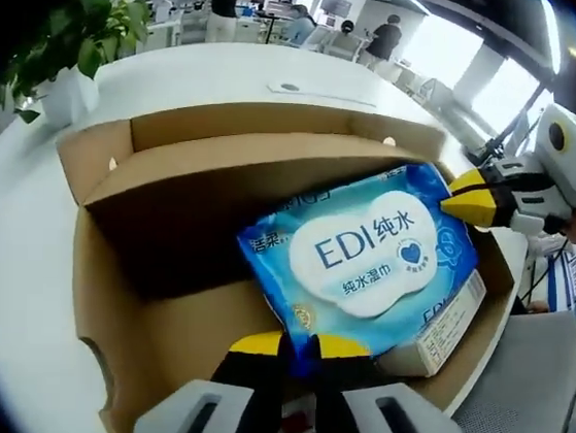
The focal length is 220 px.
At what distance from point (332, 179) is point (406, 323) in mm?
107

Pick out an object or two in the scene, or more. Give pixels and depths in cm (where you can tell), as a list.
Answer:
- potted plant [70,52]
- open cardboard shoe box [99,273]
- grey chair [538,387]
- blue wet wipes pack [368,248]: 12.9 cm
- white labelled carton [445,324]: 10.1 cm

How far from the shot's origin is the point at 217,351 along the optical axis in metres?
0.12

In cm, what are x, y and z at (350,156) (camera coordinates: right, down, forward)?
(4.0, -4.0, 13.4)

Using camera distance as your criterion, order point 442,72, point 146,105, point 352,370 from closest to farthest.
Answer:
point 352,370
point 146,105
point 442,72

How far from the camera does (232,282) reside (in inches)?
6.12

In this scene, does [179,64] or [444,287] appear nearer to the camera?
[444,287]

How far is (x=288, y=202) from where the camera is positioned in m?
0.14

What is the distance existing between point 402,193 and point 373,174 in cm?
2.7

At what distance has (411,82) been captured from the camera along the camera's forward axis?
3014 mm

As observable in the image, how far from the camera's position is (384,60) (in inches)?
96.37

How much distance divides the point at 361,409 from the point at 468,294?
0.484 ft

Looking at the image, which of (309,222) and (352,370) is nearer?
(352,370)

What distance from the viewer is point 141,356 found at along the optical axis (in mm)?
82

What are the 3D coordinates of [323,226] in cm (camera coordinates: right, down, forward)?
(2.2, 0.6, 13.6)

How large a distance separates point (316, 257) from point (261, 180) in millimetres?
55

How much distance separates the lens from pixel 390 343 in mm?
108

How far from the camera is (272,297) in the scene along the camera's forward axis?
0.380 ft
